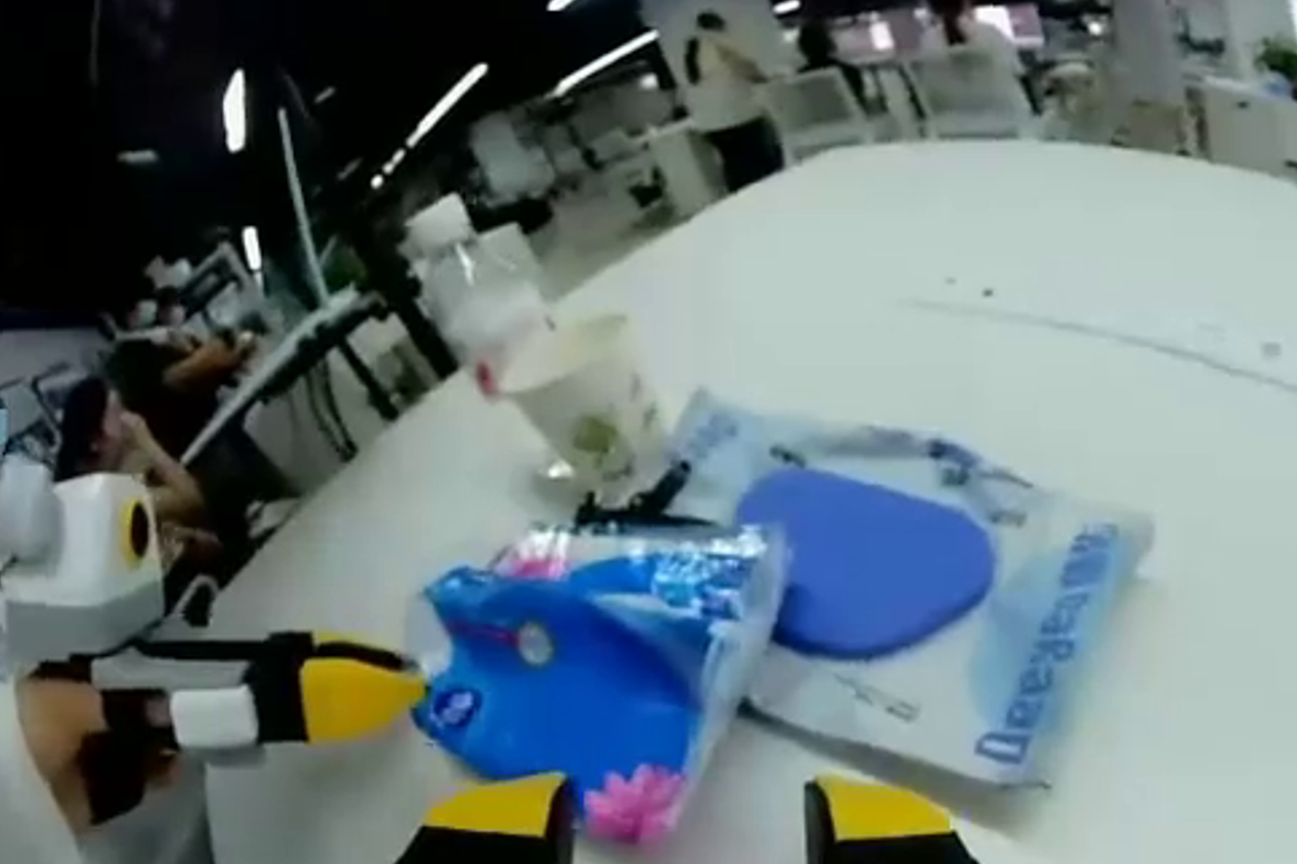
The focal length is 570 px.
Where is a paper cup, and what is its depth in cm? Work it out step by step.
Position in the image: (574, 378)
Opposite edges: (537, 425), (643, 386)
Size in the image = sqrt((643 - 537)^2 + (425 - 386)^2) = 113 px
Physical size ≈ 5.4 cm
Depth = focal length * physical size / size in the image = 570 * 5.4 / 113 = 27.2 cm
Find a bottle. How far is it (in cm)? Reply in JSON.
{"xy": [483, 297], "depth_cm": 27.1}
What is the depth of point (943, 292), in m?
0.341
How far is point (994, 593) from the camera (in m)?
0.164
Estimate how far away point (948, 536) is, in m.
0.185
